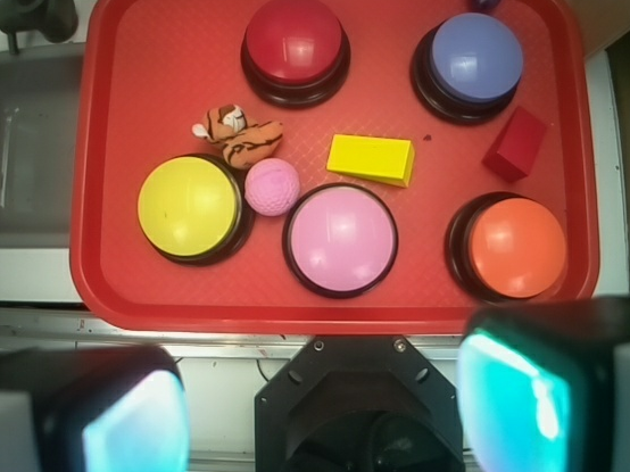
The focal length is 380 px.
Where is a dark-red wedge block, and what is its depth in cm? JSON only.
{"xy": [515, 142], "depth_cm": 28.4}
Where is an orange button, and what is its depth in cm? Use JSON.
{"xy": [515, 247], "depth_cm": 26.1}
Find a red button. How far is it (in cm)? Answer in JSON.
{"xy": [296, 46], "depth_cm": 27.5}
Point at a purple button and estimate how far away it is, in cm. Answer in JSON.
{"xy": [472, 61], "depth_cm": 27.1}
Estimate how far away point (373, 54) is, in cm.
30.9
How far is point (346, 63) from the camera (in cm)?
29.7
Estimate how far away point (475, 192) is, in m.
0.299
